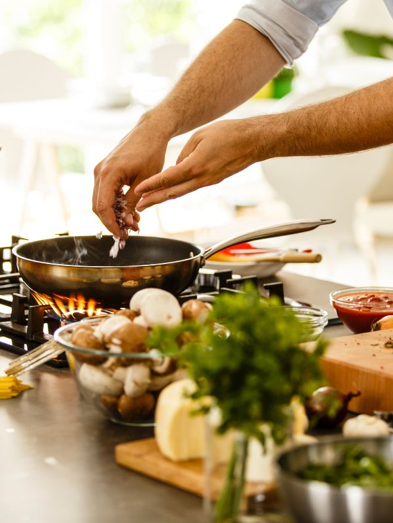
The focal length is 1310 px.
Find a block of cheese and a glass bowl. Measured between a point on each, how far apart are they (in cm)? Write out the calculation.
Block of cheese: at (179, 423), depth ≈ 152.3 cm
Glass bowl: at (113, 378), depth ≈ 163.1 cm
Offset across the image ≈ 9.4 cm
Depth offset = 163.1 - 152.3 = 10.8 cm
Straight-line distance = √(offset across the image² + depth offset²) = √(9.4² + 10.8²) = 14.3 cm
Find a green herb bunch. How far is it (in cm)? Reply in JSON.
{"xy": [247, 361], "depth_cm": 129.4}
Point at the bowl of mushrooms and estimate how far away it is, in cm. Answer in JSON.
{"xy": [127, 355], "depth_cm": 159.5}
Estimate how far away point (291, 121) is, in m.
2.231
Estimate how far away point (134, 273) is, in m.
1.966
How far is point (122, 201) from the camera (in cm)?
226.6
